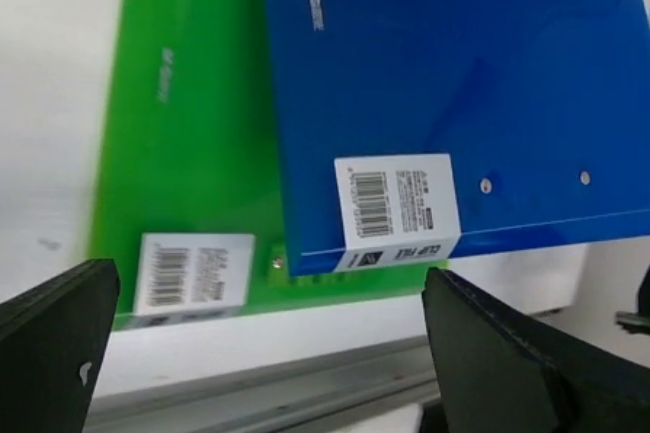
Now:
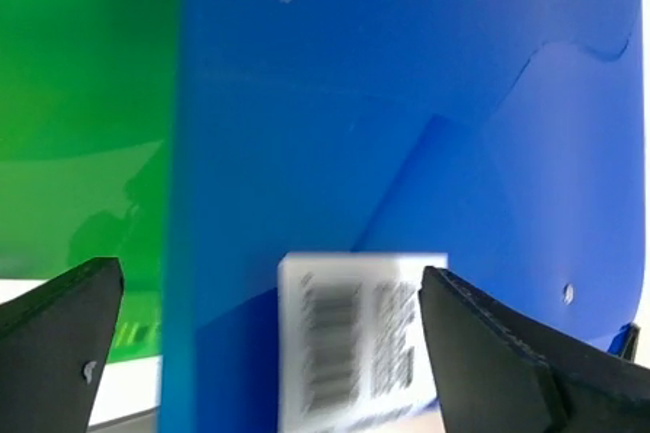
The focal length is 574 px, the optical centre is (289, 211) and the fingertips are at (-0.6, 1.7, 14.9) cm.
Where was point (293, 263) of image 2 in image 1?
[340, 162]
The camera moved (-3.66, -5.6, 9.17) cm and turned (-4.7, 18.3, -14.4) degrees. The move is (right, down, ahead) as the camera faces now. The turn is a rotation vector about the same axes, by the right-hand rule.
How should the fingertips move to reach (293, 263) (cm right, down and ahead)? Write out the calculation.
In image 1: (340, 162)
Lens distortion: small
Corrected for the turn = (340, 162) rotated by (4.7, -18.3, 14.4) degrees = (173, 104)
Parallax in y = 104 - 263 = -159 px
Pixels from centre = 104 - 211 = -107 px
Depth = (focal length * move down - pixels from centre * move ahead) / parallax = (574 * (-5.6) - (-107) * 9.17) / (-159) = (-3214.4 - (-981.19)) / (-159) = -2233.21 / (-159) = 14.0 cm
Right of the camera = (x - centre x) * depth / focal length = (293 - 289) * 14.0 / 574 = 0.1 cm
Down from the camera = (y - centre y) * depth / focal length = (263 - 211) * 14.0 / 574 = 1.3 cm
From the fingertips = (right, down, depth) - fingertips = (0.1, 1.3, 14.0) - (-0.6, 1.7, 14.9) = (0.7, -0.4, -0.9) cm
Between the fingers? yes
